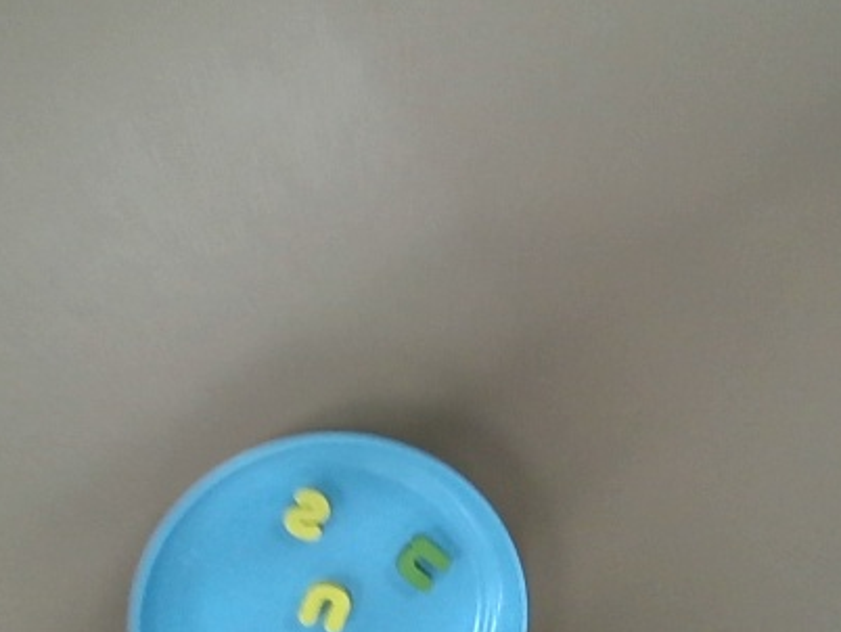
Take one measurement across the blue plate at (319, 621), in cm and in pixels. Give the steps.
Physical size ≈ 19.8 cm
Edge pixels: (130, 621), (526, 621)
Apparent size = 526 - 130 = 396 px
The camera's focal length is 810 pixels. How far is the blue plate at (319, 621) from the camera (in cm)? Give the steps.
Depth = focal length · physical size / apparent size = 810 · 19.8 / 396 = 40.5 cm
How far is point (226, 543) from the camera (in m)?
0.415
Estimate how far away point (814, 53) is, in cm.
41.7
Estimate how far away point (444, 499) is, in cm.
41.7
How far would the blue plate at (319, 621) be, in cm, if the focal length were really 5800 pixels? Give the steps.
Depth = focal length · physical size / apparent size = 5800 · 19.8 / 396 = 290.0 cm
